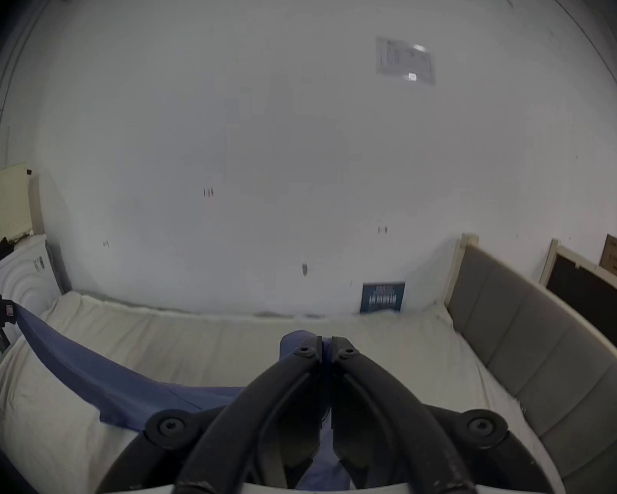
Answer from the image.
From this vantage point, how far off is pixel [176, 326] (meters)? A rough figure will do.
About 0.68 m
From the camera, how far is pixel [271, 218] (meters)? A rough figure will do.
About 0.71 m
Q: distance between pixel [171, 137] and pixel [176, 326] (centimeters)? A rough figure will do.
About 67 cm
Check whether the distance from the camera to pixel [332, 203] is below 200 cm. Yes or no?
Yes
